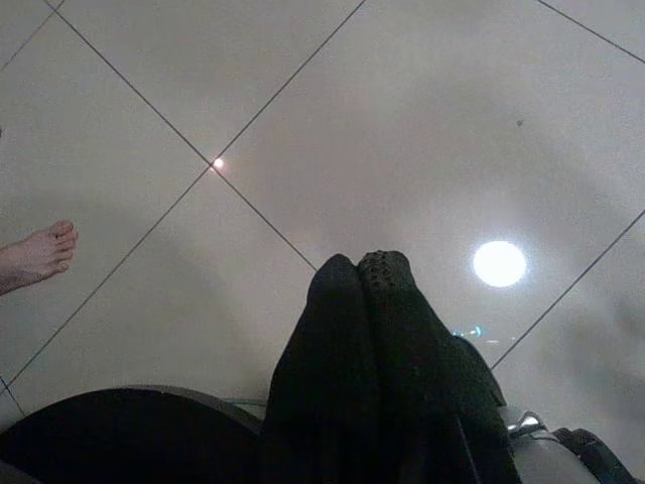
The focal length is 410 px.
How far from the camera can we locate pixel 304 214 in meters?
0.657

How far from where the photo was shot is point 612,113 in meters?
0.578

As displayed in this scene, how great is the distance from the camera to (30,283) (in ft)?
2.514

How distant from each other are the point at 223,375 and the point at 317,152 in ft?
1.268

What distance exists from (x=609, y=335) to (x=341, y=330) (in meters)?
0.615

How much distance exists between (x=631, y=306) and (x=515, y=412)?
0.353m

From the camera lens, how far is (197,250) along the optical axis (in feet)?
2.282

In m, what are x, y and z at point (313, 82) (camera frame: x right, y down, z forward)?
(-0.019, -0.267, 0.687)

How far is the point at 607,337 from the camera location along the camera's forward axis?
0.541m

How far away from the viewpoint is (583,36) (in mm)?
601

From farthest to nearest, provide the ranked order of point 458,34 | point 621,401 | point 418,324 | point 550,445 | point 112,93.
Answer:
1. point 112,93
2. point 458,34
3. point 621,401
4. point 550,445
5. point 418,324

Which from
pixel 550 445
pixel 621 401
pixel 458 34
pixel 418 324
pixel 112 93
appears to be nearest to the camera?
pixel 418 324

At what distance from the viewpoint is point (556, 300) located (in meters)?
0.562

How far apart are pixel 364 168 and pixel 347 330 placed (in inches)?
23.37

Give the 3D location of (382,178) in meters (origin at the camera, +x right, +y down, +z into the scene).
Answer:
(0.088, -0.096, 0.634)

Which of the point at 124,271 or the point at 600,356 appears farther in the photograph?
the point at 124,271

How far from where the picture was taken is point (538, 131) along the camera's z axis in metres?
0.596

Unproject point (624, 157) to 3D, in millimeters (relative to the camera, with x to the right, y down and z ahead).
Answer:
(418, -117, 567)

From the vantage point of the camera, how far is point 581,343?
0.546 metres

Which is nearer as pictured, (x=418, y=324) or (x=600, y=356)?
(x=418, y=324)

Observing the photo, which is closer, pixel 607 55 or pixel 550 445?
pixel 550 445

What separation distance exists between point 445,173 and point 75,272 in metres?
0.672

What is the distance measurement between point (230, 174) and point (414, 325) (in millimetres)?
671
